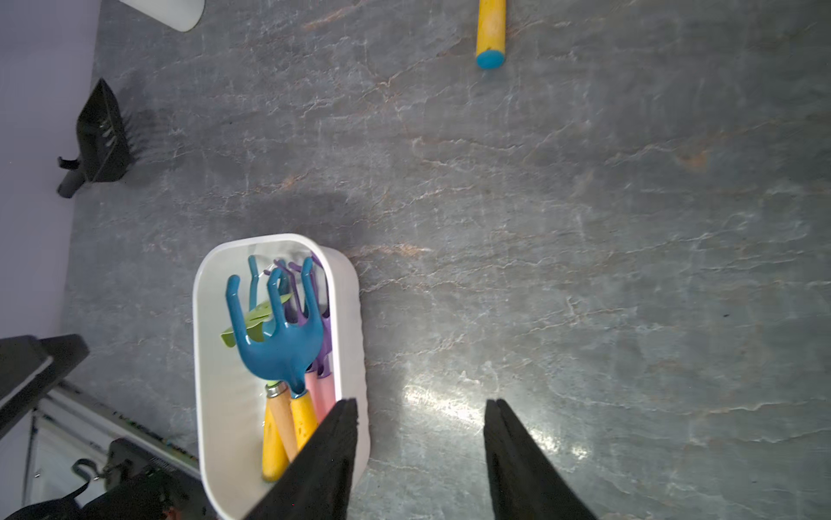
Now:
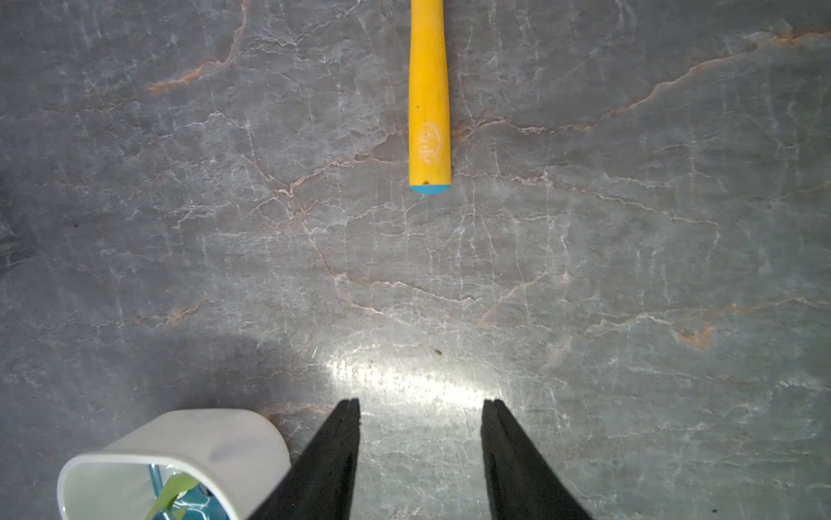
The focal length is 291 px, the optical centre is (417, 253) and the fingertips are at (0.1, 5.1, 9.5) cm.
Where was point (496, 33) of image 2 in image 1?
out of view
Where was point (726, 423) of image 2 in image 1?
[726, 230]
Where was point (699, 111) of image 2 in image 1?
out of view
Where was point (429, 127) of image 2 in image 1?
[493, 13]
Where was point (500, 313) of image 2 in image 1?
[537, 155]
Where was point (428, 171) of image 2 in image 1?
[490, 41]
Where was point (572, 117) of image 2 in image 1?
[590, 12]
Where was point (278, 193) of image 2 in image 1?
[380, 85]
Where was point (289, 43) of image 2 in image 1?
out of view
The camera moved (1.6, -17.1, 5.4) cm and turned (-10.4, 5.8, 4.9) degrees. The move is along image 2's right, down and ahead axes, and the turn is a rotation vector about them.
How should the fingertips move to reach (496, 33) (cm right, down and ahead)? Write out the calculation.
In image 1: out of view, so can't triangulate
Depth by eye ≈ 16.7 cm
Right of the camera ≈ 4.5 cm
Down from the camera ≈ -11.7 cm
Offset = (right, down, depth) - fingertips = (4.5, -11.7, 16.7) - (0.1, 5.1, 9.5) = (4.4, -16.8, 7.2) cm
Would the fingertips close on that exact spot? no
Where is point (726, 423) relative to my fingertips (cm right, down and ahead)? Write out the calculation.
In image 1: (726, 230)
Lens distortion: small
With the camera's turn undone = (726, 230) rotated by (10.4, -5.8, -4.9) degrees = (674, 156)
Disparity in y = 156 - 423 = -267 px
Pixels from centre = 156 - 253 = -97 px
Depth = (focal length * move down - pixels from centre * move ahead) / disparity = (291 * (-17.1) - (-97) * 5.4) / (-267) = (-4976.1 - (-523.8)) / (-267) = -4452.3 / (-267) = 16.7 cm
Right of the camera ≈ 17.7 cm
Down from the camera ≈ 9.1 cm
Offset = (right, down, depth) - fingertips = (17.7, 9.1, 16.7) - (0.1, 5.1, 9.5) = (17.6, 4.0, 7.2) cm
Would the fingertips close on that exact spot? no
